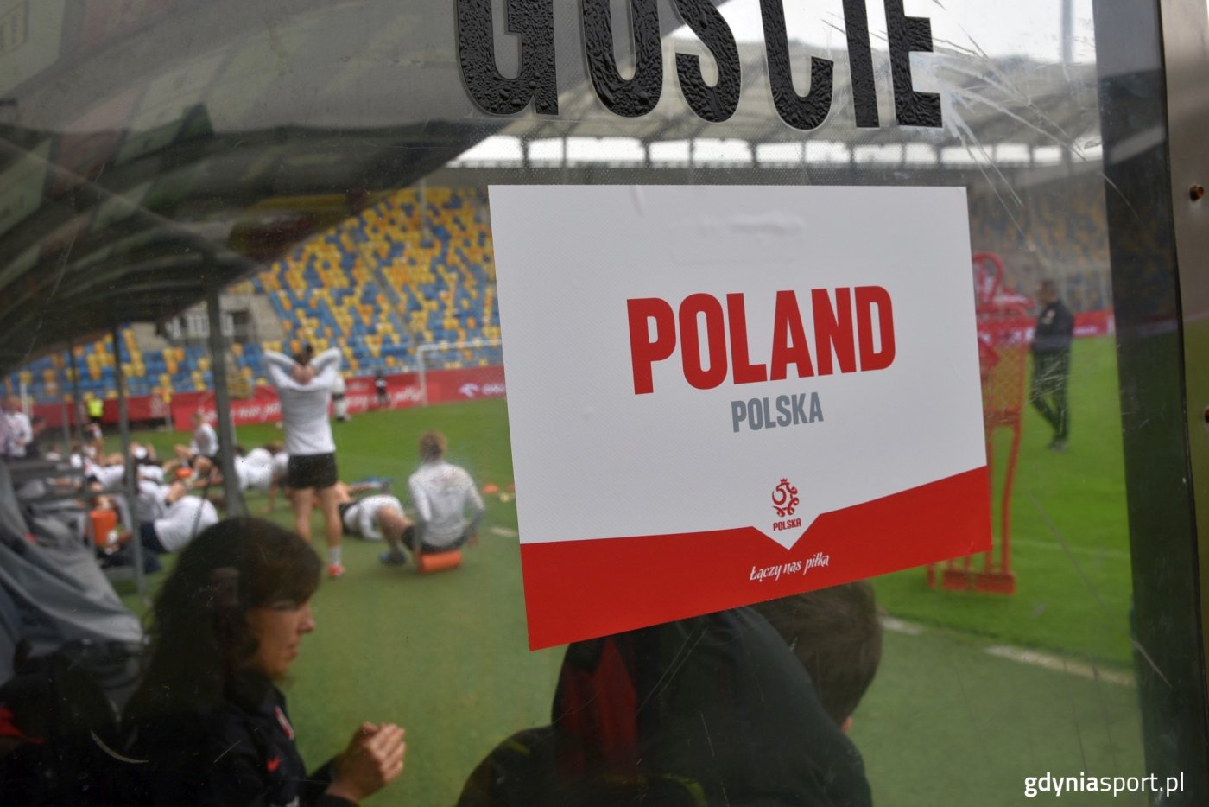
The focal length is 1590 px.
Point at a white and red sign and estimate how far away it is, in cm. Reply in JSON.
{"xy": [734, 393], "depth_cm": 138.2}
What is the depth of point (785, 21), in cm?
143.1
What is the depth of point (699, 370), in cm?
136.6
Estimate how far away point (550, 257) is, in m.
1.313
